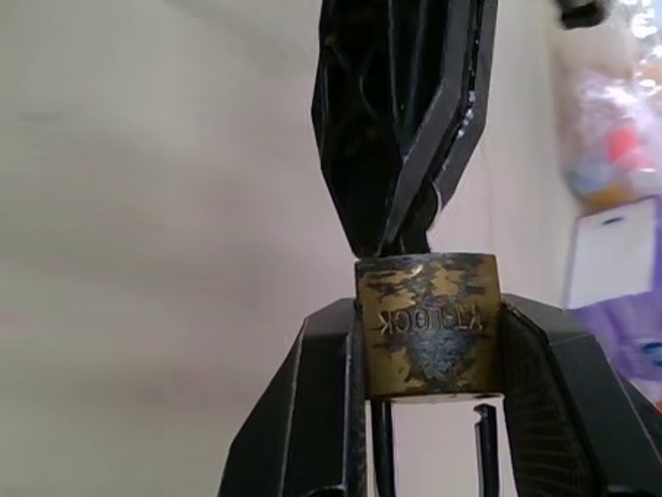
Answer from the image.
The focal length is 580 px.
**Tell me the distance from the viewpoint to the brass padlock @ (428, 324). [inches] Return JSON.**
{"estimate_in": 3.7}

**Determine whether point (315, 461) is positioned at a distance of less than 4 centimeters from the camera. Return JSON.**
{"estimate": false}

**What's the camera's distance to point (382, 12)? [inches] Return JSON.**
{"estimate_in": 4.0}

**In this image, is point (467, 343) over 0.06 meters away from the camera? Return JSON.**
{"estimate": true}

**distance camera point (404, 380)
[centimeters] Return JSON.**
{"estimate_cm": 9.2}

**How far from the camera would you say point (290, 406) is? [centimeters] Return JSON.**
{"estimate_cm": 6.7}

